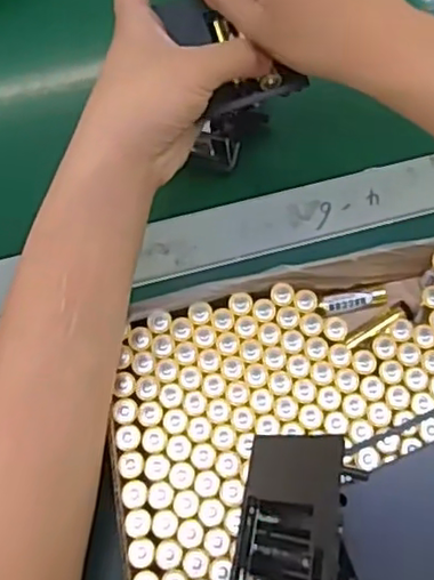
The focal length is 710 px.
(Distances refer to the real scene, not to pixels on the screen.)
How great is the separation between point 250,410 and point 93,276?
0.375 ft

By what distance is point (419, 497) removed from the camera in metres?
0.348

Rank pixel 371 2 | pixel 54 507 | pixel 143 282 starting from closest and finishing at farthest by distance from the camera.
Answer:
1. pixel 371 2
2. pixel 54 507
3. pixel 143 282

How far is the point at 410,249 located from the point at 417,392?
0.084 meters

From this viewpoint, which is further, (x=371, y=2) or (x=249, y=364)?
(x=249, y=364)

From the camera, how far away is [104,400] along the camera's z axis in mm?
401

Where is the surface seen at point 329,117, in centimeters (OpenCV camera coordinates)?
(8.9, -13.6, 53.9)

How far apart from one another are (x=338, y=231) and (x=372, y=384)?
0.121 metres

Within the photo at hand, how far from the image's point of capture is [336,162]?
21.67 inches

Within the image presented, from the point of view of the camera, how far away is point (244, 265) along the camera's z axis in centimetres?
48.2

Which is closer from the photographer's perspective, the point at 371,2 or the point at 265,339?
the point at 371,2

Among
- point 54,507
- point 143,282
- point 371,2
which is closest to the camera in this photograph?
point 371,2

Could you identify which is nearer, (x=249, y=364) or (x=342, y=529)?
(x=342, y=529)

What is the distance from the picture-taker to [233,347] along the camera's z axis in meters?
0.414

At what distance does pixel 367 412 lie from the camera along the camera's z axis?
39.9 cm

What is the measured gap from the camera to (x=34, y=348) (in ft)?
1.228

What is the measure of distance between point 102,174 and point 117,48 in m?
0.079

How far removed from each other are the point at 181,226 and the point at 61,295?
0.432ft

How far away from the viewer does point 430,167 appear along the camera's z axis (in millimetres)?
488

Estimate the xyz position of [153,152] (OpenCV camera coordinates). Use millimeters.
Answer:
(-34, -75, 378)

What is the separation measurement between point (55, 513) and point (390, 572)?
0.166m

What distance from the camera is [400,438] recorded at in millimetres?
394

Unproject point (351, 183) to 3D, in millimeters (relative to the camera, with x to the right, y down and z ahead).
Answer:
(95, -75, 489)
